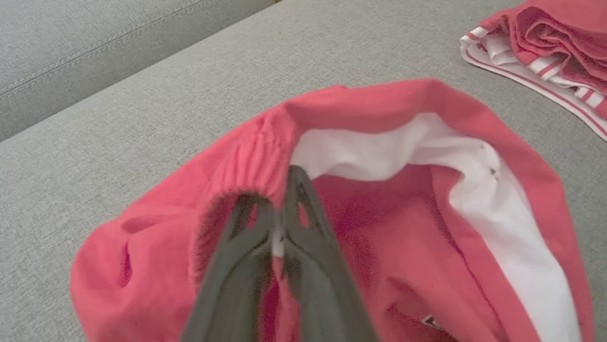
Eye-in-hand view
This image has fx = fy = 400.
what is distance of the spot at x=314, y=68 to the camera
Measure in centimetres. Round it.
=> 32 cm
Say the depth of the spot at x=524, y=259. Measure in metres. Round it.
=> 0.14 m
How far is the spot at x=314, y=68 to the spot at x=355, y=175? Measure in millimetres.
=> 220 mm
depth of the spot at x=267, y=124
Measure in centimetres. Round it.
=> 10 cm
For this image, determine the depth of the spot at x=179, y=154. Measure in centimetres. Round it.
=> 26 cm
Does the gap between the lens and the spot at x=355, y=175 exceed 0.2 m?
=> No
